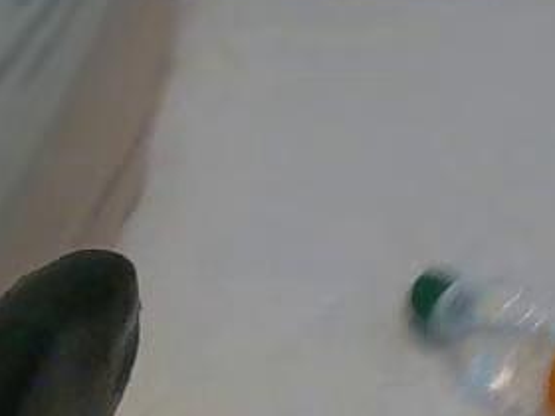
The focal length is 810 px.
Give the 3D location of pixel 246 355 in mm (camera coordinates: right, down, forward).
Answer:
(-15, 75, 410)

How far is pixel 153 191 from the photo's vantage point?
588 mm

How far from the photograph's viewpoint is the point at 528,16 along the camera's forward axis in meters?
0.834

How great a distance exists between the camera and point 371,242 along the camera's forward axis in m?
0.496

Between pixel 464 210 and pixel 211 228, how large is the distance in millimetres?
164

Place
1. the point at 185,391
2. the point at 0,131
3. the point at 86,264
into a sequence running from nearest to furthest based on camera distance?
the point at 86,264 < the point at 185,391 < the point at 0,131

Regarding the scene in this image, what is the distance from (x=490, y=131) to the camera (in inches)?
24.42

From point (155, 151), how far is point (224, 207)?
0.117 meters

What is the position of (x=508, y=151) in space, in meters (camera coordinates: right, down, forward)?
(0.169, -0.041, 0.586)

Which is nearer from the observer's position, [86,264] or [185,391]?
[86,264]

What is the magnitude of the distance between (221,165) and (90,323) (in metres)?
0.528

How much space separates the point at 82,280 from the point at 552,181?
1.617ft

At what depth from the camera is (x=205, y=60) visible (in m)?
0.822

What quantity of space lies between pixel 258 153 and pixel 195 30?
0.311 meters

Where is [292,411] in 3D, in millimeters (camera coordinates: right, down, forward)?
(7, 93, 371)

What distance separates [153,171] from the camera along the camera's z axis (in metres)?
0.615

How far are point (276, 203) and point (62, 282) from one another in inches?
18.24

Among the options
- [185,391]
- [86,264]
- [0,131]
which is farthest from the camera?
[0,131]

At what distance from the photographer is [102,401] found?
9.3 cm

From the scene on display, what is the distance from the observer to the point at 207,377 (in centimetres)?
39.8

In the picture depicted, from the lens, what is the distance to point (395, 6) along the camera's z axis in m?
0.896

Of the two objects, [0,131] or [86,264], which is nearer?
[86,264]
